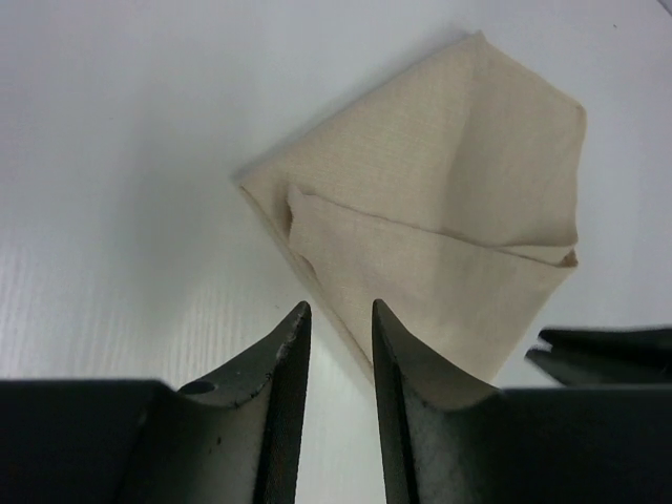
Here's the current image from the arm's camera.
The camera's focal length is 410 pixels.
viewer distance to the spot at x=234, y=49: 21.9 cm.
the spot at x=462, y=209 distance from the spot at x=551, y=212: 12.8 cm.
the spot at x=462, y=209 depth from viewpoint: 32.0 cm.
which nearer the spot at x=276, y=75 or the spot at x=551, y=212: The spot at x=276, y=75.
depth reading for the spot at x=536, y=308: 38.3 cm.
